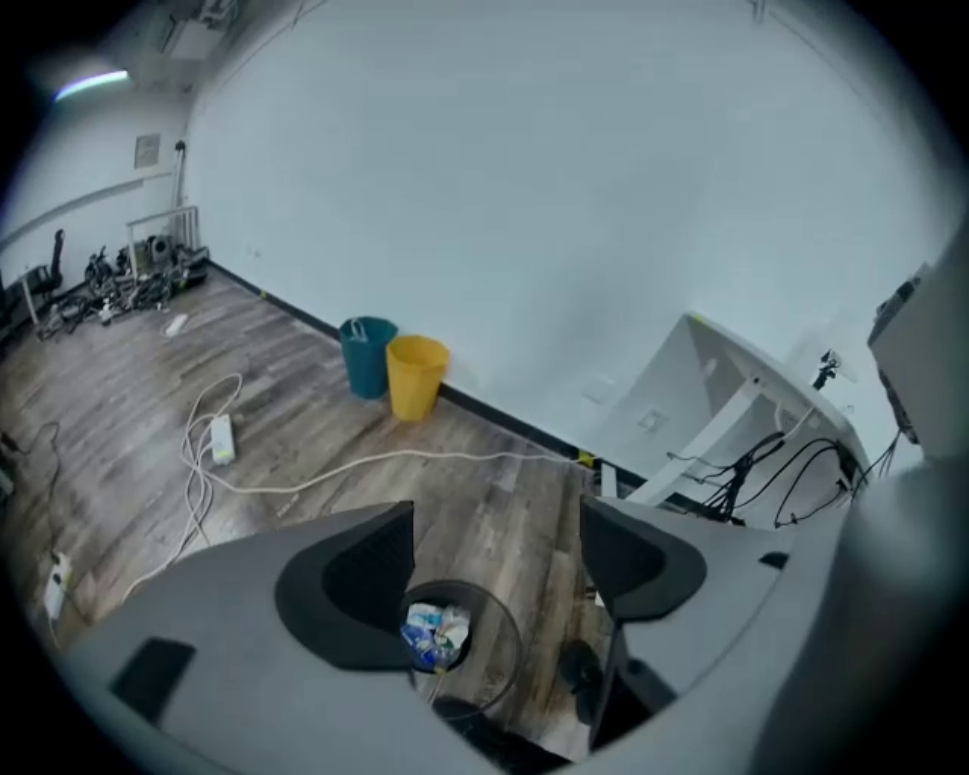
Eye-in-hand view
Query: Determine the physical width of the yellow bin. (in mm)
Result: 196 mm.
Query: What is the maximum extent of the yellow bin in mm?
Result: 355 mm.
